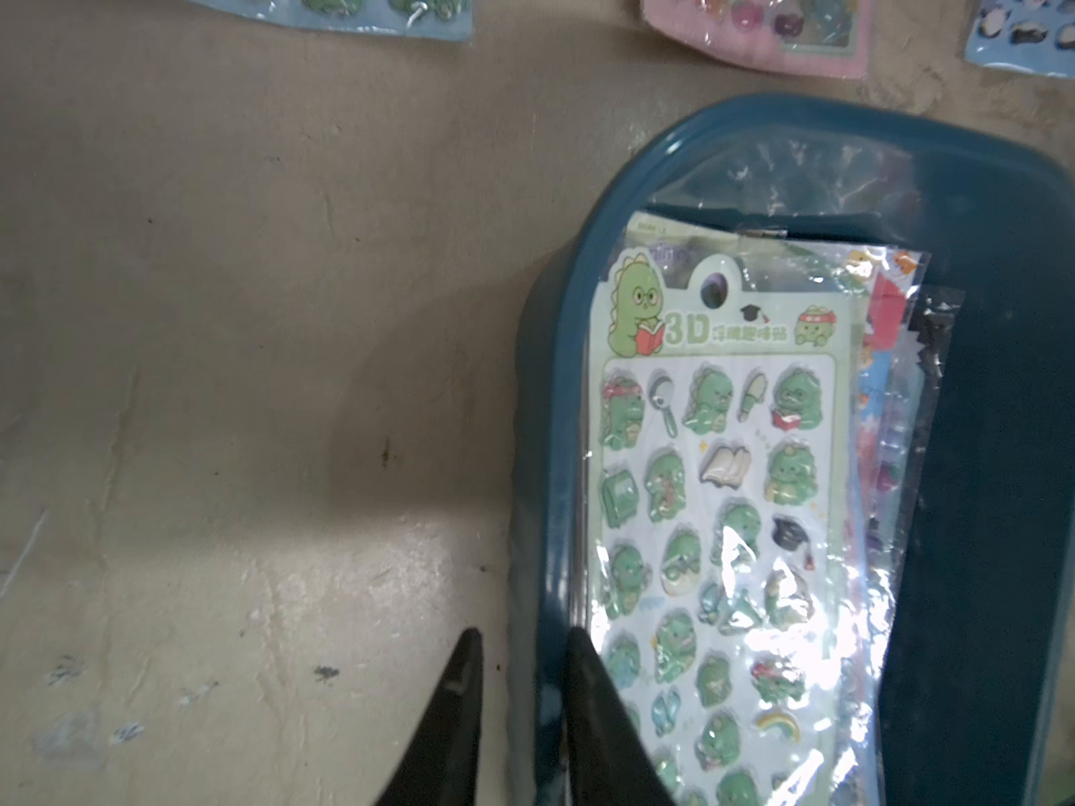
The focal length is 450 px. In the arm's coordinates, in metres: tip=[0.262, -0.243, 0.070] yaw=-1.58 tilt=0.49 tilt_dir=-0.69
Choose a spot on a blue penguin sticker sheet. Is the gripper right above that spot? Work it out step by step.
Blue penguin sticker sheet: at (1020, 29)
Going straight down, the gripper lands at: (527, 646)
Gap right in the image ≈ 0.233 m
Gap up in the image ≈ 0.182 m
Image right, in the arm's axes = (cos(yaw), sin(yaw)) = (cos(-1.58), sin(-1.58)) = (-0.009, -1.000)
Image up, in the arm's axes = (-sin(yaw), cos(yaw)) = (1.000, -0.009)
Move = gap right * image right + gap up * image up = 0.233 * (-0.009, -1.000) + 0.182 * (1.000, -0.009) = (0.180, -0.235) m
Target = tip + move = (0.262, -0.243) + (0.180, -0.235) = (0.442, -0.478) m
Length of the move = sqrt(0.180^2 + (-0.235)^2) = 0.296 m
Lined up (within 0.02 m)? 0.296 >= 0.02, so no
